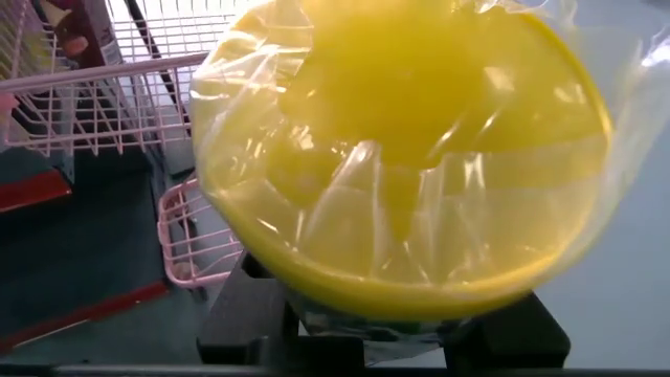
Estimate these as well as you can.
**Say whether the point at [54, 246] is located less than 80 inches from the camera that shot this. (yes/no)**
yes

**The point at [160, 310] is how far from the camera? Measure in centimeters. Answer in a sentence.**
The depth of the point at [160, 310] is 89.0 centimeters.

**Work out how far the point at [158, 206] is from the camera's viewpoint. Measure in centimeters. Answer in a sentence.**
In camera coordinates, the point at [158, 206] has a depth of 92.9 centimeters.

